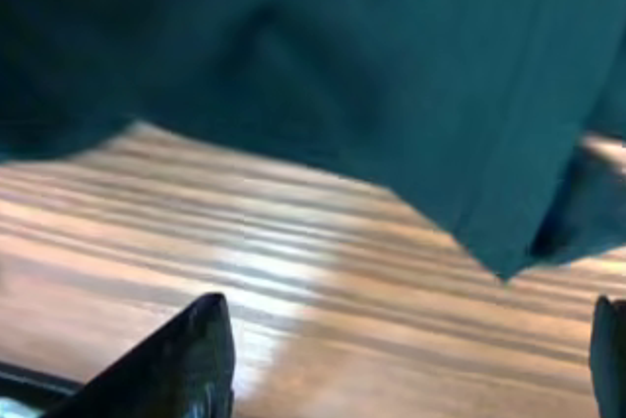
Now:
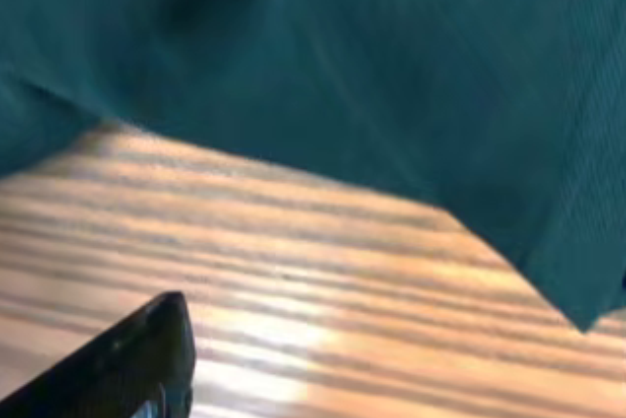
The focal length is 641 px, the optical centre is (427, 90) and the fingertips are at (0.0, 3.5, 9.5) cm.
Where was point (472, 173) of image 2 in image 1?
[417, 173]
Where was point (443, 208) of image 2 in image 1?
[398, 195]
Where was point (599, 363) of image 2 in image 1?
[525, 300]
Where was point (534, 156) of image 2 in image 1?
[465, 160]
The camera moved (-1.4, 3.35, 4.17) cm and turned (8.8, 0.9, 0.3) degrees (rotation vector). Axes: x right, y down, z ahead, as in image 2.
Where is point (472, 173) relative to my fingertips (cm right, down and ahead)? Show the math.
In image 1: (417, 173)
Lens distortion: small
With the camera's turn undone = (417, 173) rotated by (-8.8, -0.9, -0.3) degrees = (407, 276)
Parallax in y = 276 - 173 = 103 px
Pixels from centre = 276 - 90 = 186 px
Depth = (focal length · move down - pixels from centre · move ahead) / parallax = (641 · 3.35 - 186 · 4.17) / 103 = (2147.35 - 775.62) / 103 = 1371.73 / 103 = 13.3 cm
Right of the camera = (x - centre x) · depth / focal length = (472 - 427) · 13.3 / 641 = 0.9 cm
Down from the camera = (y - centre y) · depth / focal length = (173 - 90) · 13.3 / 641 = 1.7 cm
From the fingertips = (right, down, depth) - fingertips = (0.9, 1.7, 13.3) - (0.0, 3.5, 9.5) = (0.9, -1.8, 3.8) cm
Between the fingers? no
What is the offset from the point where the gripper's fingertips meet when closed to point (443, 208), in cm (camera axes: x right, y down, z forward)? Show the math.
In image 1: (398, 195)
Lens distortion: small
With the camera's turn undone = (398, 195) rotated by (-8.8, -0.9, -0.3) degrees = (387, 300)
Parallax in y = 300 - 208 = 92 px
Pixels from centre = 300 - 90 = 210 px
Depth = (focal length · move down - pixels from centre · move ahead) / parallax = (641 · 3.35 - 210 · 4.17) / 92 = (2147.35 - 875.7) / 92 = 1271.65 / 92 = 13.8 cm
Right of the camera = (x - centre x) · depth / focal length = (443 - 427) · 13.8 / 641 = 0.3 cm
Down from the camera = (y - centre y) · depth / focal length = (208 - 90) · 13.8 / 641 = 2.5 cm
From the fingertips = (right, down, depth) - fingertips = (0.3, 2.5, 13.8) - (0.0, 3.5, 9.5) = (0.3, -1.0, 4.3) cm
Between the fingers? no
